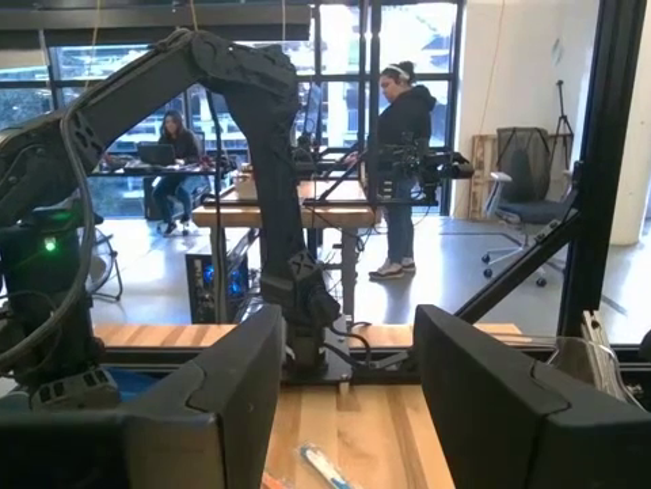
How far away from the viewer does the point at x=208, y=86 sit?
0.457m
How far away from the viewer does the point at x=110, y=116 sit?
0.365m
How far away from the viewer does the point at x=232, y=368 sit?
0.069m
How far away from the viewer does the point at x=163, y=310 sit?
2.838m
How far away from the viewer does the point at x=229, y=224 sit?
1.842m
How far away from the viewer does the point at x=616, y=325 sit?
2.530m
